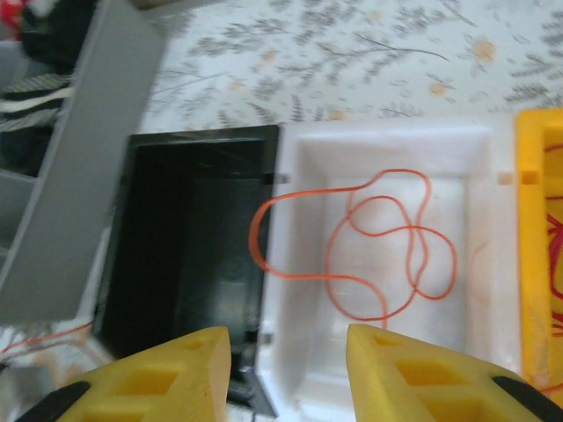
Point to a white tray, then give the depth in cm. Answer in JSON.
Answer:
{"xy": [475, 149], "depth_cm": 18.2}

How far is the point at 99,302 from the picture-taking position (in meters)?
0.224

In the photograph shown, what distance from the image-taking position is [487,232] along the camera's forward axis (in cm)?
16.5

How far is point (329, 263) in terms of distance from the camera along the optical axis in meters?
0.257

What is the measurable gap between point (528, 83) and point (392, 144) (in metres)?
0.131

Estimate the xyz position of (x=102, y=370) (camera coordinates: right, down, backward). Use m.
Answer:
(-0.036, 0.032, -0.068)

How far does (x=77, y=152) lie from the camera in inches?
11.42

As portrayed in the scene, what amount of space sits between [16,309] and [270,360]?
0.743ft

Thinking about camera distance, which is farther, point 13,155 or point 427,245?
point 13,155

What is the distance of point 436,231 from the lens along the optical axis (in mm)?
237

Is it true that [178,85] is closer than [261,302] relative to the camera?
No

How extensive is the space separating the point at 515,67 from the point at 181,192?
27.3 centimetres

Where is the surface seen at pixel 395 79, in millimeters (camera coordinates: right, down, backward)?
(89, -104, -272)

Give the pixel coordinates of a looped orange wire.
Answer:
(252, 235)

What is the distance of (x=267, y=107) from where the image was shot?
0.306 meters

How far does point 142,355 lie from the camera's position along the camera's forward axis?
73mm

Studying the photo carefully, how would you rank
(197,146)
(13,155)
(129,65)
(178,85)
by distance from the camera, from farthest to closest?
(178,85) → (129,65) → (13,155) → (197,146)

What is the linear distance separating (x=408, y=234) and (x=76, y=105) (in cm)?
28.2

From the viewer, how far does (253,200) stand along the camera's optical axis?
286 millimetres
